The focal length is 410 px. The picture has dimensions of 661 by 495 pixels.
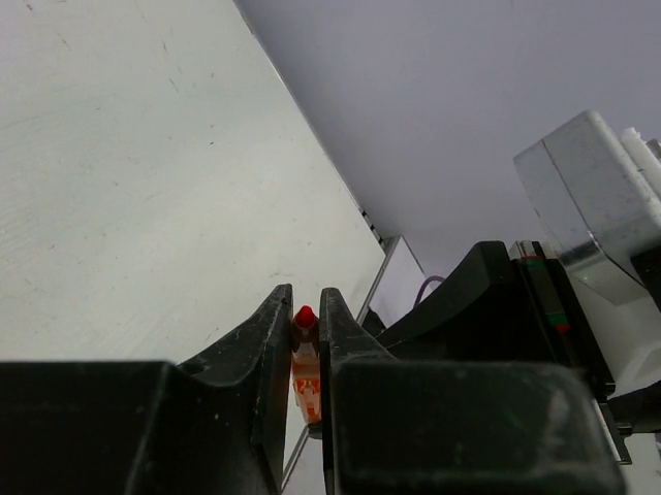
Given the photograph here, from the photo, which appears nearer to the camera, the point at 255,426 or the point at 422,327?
the point at 255,426

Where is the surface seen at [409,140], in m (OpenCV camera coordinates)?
(0.134, -0.171, 0.624)

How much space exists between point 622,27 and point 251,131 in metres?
0.443

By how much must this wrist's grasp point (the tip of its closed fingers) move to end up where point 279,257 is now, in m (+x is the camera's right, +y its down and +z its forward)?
(-0.046, -0.010, 0.334)

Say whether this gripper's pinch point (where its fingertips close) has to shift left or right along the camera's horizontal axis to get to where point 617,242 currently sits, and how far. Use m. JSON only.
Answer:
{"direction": "right", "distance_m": 0.072}

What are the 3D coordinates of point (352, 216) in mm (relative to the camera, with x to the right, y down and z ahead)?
(47, -56, 638)

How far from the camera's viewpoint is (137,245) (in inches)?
13.69

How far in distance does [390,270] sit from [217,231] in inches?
13.68

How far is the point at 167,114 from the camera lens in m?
0.408

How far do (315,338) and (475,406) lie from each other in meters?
0.101

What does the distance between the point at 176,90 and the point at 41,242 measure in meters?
0.217

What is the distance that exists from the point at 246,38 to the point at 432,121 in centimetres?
28.5

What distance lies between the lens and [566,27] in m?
0.473

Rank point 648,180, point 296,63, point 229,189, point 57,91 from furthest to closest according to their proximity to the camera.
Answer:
point 296,63 > point 229,189 > point 57,91 > point 648,180

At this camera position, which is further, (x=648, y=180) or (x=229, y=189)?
(x=229, y=189)

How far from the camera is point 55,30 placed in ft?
1.111

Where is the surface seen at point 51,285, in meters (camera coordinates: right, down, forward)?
(-0.196, 0.024, 0.289)

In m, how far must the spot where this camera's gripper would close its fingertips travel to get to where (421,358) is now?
0.073

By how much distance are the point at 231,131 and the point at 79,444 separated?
479mm

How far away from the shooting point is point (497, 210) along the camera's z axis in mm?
639

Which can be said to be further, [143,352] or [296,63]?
[296,63]

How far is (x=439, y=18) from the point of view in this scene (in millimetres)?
516

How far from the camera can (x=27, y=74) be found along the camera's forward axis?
0.312m

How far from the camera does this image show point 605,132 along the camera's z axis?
101 mm

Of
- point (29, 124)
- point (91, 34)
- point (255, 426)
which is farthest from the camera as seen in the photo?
point (91, 34)

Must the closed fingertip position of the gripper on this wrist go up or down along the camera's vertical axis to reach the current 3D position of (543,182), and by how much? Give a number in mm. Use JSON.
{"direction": "up", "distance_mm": 35}

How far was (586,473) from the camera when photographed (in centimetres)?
2.9
